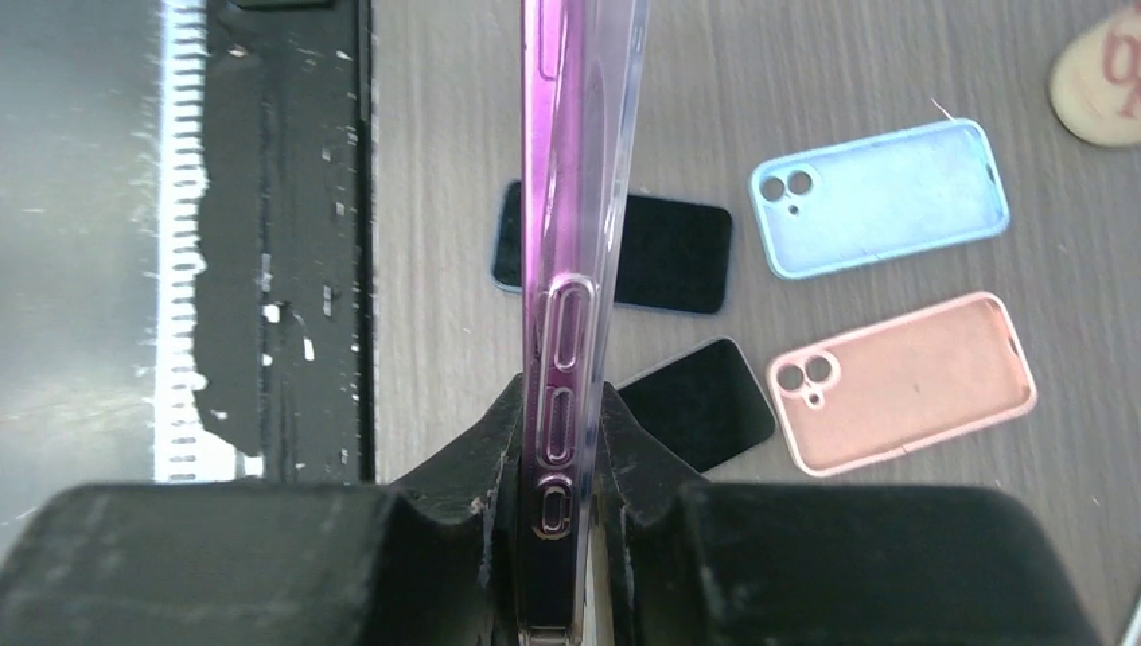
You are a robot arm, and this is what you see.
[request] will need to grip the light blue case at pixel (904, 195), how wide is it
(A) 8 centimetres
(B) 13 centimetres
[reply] (A) 8 centimetres
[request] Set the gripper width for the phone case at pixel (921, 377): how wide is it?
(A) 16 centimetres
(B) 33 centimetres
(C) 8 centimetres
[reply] (C) 8 centimetres
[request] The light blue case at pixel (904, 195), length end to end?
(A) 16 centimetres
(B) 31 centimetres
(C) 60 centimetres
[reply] (A) 16 centimetres
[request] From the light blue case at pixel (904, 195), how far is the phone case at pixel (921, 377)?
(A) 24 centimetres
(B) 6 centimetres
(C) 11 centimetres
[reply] (C) 11 centimetres
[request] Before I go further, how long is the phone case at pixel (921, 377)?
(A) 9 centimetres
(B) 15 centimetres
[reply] (B) 15 centimetres
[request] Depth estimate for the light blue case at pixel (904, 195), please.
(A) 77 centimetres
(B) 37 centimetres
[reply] (B) 37 centimetres
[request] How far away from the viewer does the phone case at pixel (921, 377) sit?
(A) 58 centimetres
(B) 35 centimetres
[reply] (B) 35 centimetres
